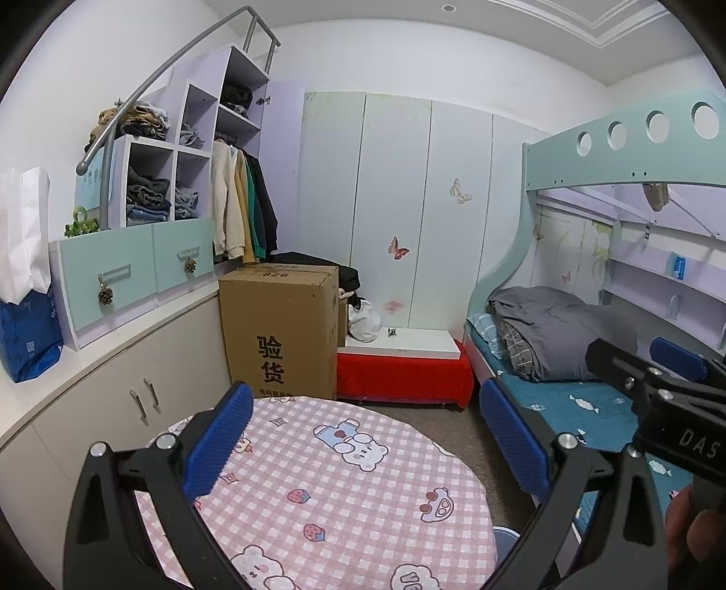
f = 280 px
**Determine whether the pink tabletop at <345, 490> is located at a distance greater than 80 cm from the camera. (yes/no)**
No

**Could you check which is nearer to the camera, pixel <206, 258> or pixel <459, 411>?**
Pixel <206, 258>

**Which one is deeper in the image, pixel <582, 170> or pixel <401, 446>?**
Pixel <582, 170>

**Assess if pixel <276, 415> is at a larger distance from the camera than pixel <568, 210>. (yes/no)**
No

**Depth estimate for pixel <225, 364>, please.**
111.5 cm

